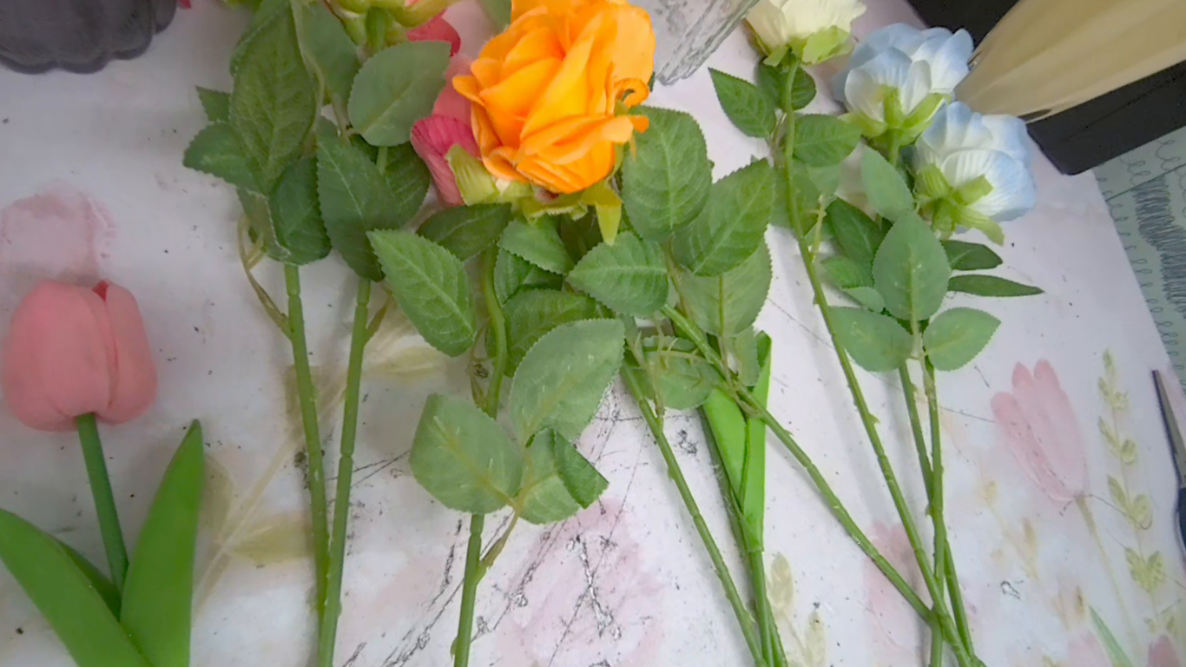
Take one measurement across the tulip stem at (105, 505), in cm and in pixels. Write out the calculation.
Physical span ≈ 5.0 cm
Edges: (84, 414), (124, 586)
Span in pixels = sqrt((124 - 84)^2 + (586 - 414)^2) = 177 px
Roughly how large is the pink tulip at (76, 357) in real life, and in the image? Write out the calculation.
Physical span ≈ 3.7 cm
Edges: (66, 284), (84, 413)
Span in pixels = sqrt((84 - 66)^2 + (413 - 284)^2) = 130 px
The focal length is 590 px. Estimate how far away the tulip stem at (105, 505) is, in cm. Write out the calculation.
Distance = focal length * physical span / span in pixels = 590 * 5.0 / 177 = 16.7 cm
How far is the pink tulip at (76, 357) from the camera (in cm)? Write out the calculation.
Distance = focal length * physical span / span in pixels = 590 * 3.7 / 130 = 16.8 cm
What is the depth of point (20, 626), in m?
0.17
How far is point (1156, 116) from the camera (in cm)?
47.3
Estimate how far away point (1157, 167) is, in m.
0.59
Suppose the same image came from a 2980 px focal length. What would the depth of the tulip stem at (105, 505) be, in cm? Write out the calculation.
Distance = focal length * physical span / span in pixels = 2980 * 5.0 / 177 = 84.2 cm
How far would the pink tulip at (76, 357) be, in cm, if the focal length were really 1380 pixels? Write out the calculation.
Distance = focal length * physical span / span in pixels = 1380 * 3.7 / 130 = 39.3 cm
